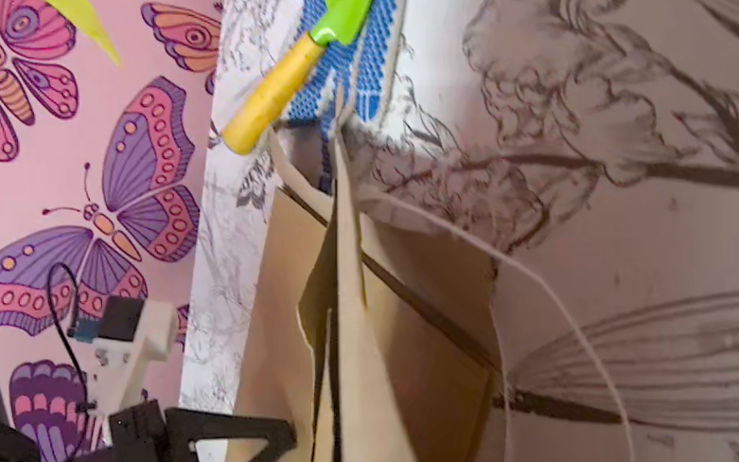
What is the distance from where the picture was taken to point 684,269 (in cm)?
20.1

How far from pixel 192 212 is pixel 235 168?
18.7 cm

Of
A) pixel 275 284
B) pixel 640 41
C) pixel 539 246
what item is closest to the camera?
pixel 640 41

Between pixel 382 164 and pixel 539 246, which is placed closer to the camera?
pixel 539 246

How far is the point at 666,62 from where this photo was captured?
0.208m

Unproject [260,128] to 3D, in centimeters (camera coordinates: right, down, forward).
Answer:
(-7.5, -6.6, 42.7)

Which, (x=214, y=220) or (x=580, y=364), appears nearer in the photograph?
(x=580, y=364)

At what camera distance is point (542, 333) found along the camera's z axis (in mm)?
246

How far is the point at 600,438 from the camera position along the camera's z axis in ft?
0.735

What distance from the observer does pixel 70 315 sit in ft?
2.168

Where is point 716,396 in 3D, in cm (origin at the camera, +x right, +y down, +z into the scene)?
(10.0, 4.4, 19.2)

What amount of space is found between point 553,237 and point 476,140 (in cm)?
6.0

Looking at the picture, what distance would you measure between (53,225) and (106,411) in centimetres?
31.0

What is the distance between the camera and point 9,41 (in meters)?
0.589

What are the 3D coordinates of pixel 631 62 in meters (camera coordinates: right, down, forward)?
(0.089, -0.054, 0.219)

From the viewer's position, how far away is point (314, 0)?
1.363 ft

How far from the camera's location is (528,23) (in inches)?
10.22

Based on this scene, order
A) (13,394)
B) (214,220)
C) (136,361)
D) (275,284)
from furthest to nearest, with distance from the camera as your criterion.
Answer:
(13,394) → (214,220) → (275,284) → (136,361)

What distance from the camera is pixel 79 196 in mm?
644

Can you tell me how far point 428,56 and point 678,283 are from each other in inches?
6.44

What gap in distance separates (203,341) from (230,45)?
25.6cm

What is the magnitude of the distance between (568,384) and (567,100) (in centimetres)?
9.7

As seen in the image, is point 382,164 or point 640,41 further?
point 382,164
